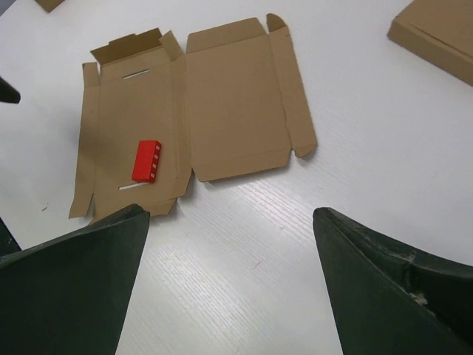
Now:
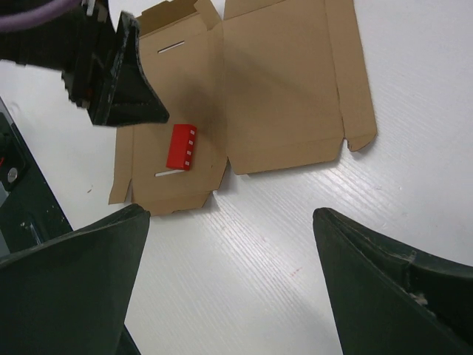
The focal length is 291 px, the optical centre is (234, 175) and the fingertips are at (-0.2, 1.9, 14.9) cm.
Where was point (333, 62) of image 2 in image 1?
[280, 89]
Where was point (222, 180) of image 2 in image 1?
[187, 188]
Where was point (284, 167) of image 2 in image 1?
[243, 173]
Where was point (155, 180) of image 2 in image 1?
[119, 193]
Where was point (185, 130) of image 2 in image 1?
[151, 145]
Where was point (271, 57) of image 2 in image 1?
[228, 85]
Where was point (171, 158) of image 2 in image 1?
[137, 171]
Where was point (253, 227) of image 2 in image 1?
[217, 230]
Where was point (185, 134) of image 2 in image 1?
[150, 149]
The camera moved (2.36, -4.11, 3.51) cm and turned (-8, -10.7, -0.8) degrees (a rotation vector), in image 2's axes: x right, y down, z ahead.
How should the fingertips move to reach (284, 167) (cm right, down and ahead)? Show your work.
Match in image 1: (243, 173)
Lens distortion: small
Without the rotation = (243, 173) rotated by (8, 10.7, 0.8) degrees = (299, 132)
Parallax in y = 132 - 167 = -35 px
Pixels from centre = 132 - 175 = -43 px
Depth = (focal length * move down - pixels from centre * move ahead) / parallax = (291 * (-4.11) - (-43) * 3.51) / (-35) = (-1196.01 - (-150.93)) / (-35) = -1045.08 / (-35) = 29.9 cm
Right of the camera = (x - centre x) * depth / focal length = (284 - 234) * 29.9 / 291 = 5.1 cm
Down from the camera = (y - centre y) * depth / focal length = (167 - 175) * 29.9 / 291 = -0.8 cm
Offset = (right, down, depth) - fingertips = (5.1, -0.8, 29.9) - (-0.2, 1.9, 14.9) = (5.3, -2.7, 15.0) cm
If I closed now, would that point be between the fingertips? no
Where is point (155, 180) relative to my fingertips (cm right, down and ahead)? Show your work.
Match in image 1: (119, 193)
Lens distortion: small
Without the rotation = (119, 193) rotated by (8, 10.7, 0.8) degrees = (178, 151)
Parallax in y = 151 - 180 = -29 px
Pixels from centre = 151 - 175 = -24 px
Depth = (focal length * move down - pixels from centre * move ahead) / parallax = (291 * (-4.11) - (-24) * 3.51) / (-29) = (-1196.01 - (-84.24)) / (-29) = -1111.77 / (-29) = 38.3 cm
Right of the camera = (x - centre x) * depth / focal length = (155 - 234) * 38.3 / 291 = -10.4 cm
Down from the camera = (y - centre y) * depth / focal length = (180 - 175) * 38.3 / 291 = 0.7 cm
Offset = (right, down, depth) - fingertips = (-10.4, 0.7, 38.3) - (-0.2, 1.9, 14.9) = (-10.2, -1.2, 23.4) cm
If I closed now, would that point be between the fingertips? no
